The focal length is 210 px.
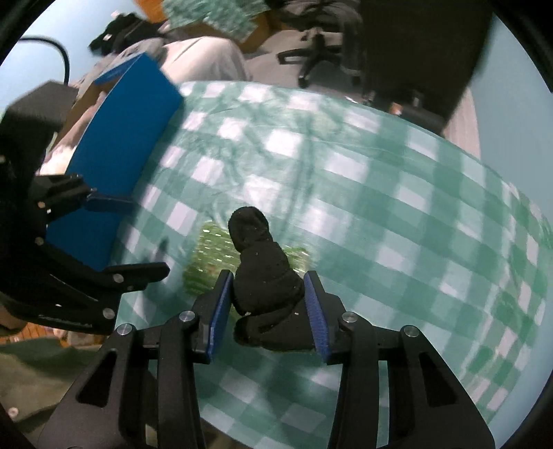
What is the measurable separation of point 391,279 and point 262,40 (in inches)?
74.18

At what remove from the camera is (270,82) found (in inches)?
43.54

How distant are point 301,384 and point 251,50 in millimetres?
1830

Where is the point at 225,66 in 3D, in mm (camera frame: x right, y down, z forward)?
(-208, -796, 848)

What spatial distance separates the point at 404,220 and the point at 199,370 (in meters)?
0.231

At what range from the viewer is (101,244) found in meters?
0.217

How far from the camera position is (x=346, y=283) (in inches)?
6.02

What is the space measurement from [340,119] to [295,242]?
0.130 meters

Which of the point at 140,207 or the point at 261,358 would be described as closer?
the point at 261,358

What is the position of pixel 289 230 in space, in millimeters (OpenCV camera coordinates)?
(19, 5, 176)

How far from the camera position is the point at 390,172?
16.2 centimetres

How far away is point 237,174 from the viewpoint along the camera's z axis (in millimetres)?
202

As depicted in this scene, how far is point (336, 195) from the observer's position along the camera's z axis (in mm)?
172

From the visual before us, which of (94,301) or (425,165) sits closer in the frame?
(94,301)

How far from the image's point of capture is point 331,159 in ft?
0.590

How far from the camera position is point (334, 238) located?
16.4cm

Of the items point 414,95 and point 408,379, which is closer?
point 408,379
